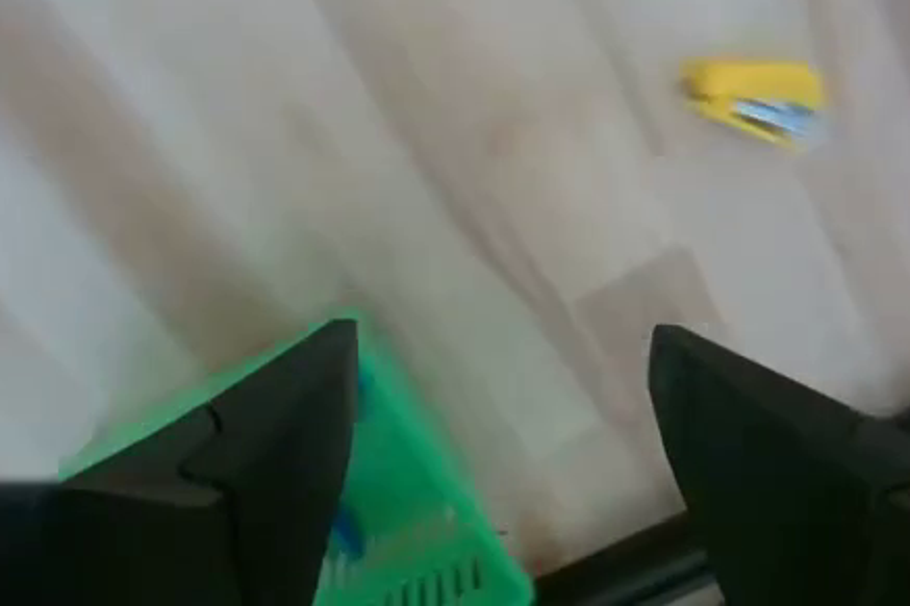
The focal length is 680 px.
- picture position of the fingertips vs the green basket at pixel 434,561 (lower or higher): Higher
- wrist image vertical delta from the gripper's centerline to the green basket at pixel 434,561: Down by 14 cm
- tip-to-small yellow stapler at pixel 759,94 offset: Right by 8 cm, up by 2 cm and forward by 11 cm
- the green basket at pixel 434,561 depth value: 24 cm
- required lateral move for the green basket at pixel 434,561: Left
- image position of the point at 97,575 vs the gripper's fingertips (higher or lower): Lower
